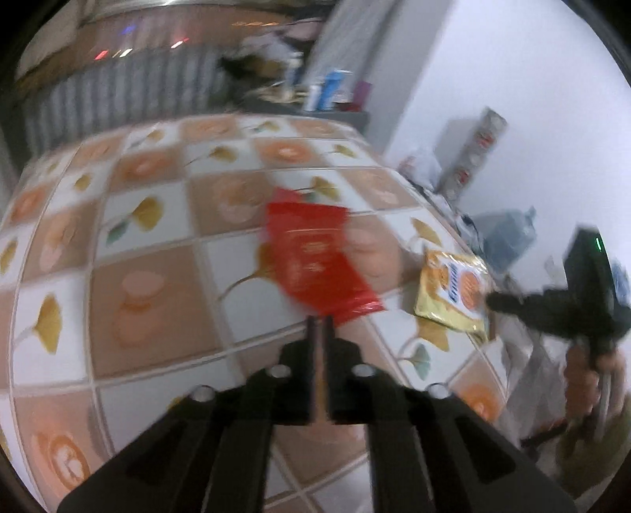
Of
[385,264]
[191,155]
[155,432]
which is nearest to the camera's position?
[155,432]

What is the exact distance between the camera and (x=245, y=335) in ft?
0.485

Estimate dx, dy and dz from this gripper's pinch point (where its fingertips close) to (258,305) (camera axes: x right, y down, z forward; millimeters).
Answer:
(-40, -8, 34)

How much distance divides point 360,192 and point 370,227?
66 mm

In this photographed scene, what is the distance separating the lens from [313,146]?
0.355 meters

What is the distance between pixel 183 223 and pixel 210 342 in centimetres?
11.2

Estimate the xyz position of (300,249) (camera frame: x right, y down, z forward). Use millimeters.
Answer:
(-12, -13, 184)

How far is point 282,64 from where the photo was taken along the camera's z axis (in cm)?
104.1

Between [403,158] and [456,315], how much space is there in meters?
1.397

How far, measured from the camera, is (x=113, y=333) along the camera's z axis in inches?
4.54

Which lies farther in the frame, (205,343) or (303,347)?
(205,343)

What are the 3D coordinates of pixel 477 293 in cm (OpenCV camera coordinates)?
(16.9, 2.8, 21.2)

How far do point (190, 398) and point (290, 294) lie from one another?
0.119 m

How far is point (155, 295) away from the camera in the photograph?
143 millimetres

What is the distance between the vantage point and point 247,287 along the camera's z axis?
0.171m

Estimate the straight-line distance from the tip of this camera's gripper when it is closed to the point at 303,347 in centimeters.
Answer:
3.7

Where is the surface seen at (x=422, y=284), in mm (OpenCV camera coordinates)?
(95, 16, 202)

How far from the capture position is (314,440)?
0.116 metres

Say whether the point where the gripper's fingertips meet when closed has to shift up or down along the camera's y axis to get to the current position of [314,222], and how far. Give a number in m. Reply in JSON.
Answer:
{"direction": "up", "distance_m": 0.070}

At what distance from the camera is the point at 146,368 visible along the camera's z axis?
0.367 ft

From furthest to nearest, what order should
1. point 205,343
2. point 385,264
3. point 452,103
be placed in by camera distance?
point 452,103, point 385,264, point 205,343

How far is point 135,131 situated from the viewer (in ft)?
0.913

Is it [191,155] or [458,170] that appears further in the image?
[458,170]

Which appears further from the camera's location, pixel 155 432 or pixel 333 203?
pixel 333 203

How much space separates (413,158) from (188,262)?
4.905ft

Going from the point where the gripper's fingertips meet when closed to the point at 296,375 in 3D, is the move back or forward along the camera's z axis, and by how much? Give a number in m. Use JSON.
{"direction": "back", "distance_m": 0.052}

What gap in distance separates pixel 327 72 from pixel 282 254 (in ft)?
4.311
